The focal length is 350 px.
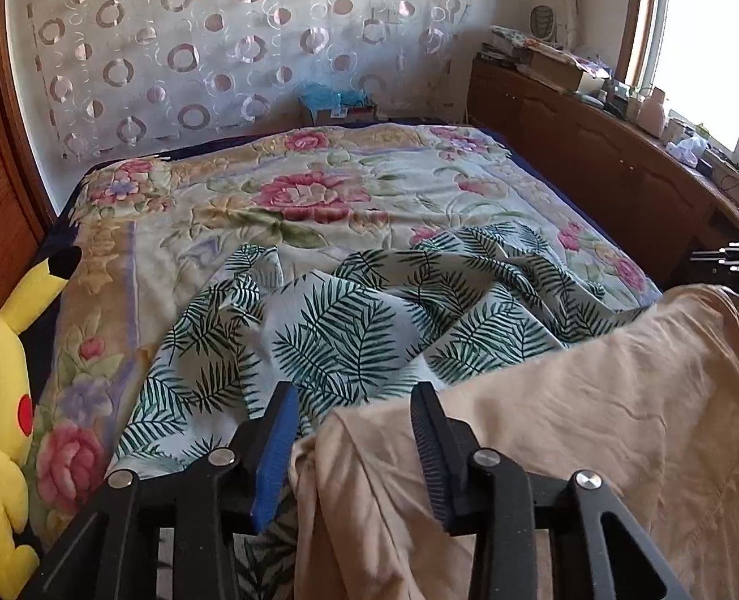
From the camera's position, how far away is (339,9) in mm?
1206

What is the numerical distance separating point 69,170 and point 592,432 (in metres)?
1.996

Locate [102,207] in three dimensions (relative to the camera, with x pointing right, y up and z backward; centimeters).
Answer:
(-65.2, 23.3, -65.4)

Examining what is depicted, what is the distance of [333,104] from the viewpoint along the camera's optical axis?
4.628ft

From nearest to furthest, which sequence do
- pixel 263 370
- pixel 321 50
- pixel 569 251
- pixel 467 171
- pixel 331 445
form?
pixel 331 445
pixel 263 370
pixel 569 251
pixel 467 171
pixel 321 50

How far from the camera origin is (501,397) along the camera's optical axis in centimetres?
15.3

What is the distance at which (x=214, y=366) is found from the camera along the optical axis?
1.341 ft

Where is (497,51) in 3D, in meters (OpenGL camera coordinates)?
(0.709, 1.353, -1.453)

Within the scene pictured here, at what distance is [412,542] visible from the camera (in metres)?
0.107

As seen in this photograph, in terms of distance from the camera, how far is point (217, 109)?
1340 mm

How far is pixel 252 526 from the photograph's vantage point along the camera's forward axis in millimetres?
63

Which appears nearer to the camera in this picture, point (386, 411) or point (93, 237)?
point (386, 411)

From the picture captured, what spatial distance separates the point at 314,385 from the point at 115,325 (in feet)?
1.098

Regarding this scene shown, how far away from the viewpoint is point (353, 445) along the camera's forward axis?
135 millimetres

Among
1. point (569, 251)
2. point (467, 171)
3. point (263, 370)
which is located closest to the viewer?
point (263, 370)

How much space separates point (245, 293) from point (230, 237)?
0.219m

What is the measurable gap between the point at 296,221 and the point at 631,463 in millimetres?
658

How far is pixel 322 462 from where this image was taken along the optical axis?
0.129 m

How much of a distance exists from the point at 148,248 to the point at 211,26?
119.8 centimetres

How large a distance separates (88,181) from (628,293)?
4.640 feet

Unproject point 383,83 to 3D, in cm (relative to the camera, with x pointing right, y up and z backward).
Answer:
(8.5, 110.5, -154.4)

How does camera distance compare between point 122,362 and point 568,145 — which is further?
point 568,145

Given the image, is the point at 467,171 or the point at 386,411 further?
the point at 467,171
